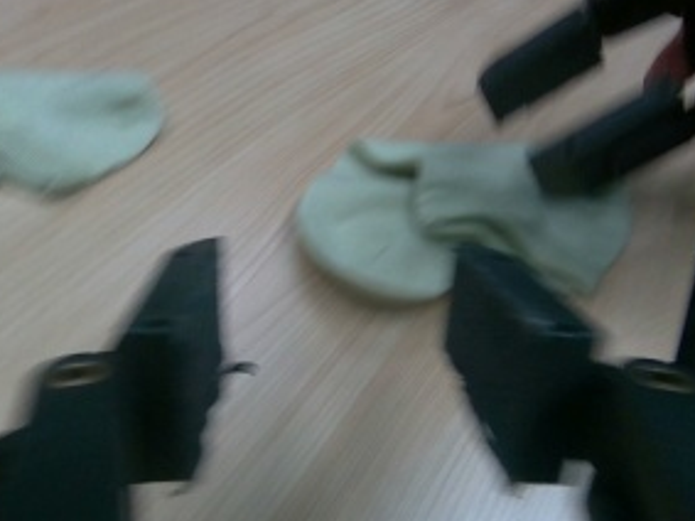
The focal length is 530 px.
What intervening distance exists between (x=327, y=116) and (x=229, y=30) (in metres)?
0.099

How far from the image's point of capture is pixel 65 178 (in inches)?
7.89

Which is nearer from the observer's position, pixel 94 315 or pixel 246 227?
pixel 94 315

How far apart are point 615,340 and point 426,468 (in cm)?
8.9

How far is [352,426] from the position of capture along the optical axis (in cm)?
15.4

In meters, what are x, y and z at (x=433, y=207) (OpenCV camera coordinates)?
(0.033, -0.021, 0.214)

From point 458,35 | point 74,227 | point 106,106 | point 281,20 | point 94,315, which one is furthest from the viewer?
point 458,35

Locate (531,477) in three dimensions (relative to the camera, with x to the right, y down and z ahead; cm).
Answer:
(2.7, 3.2, 8.1)

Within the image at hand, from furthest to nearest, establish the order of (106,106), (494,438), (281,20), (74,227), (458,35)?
(458,35) > (281,20) > (106,106) > (74,227) > (494,438)

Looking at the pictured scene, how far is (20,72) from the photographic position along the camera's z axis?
0.804 feet

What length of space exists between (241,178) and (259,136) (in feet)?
0.104

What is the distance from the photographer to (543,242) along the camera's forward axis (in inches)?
8.51

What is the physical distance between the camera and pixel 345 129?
0.840 feet

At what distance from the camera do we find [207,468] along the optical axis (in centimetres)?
13.8

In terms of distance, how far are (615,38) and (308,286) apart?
141 millimetres

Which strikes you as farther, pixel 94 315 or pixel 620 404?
pixel 94 315

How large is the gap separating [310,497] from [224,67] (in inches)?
8.76

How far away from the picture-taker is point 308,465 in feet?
0.473

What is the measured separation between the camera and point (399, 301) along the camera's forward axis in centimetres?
19.0

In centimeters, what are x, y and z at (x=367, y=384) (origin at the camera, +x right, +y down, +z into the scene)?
(0.6, 3.8, 16.5)

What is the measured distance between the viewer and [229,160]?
0.226 metres

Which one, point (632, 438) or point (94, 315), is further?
point (94, 315)

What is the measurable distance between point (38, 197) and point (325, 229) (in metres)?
0.111
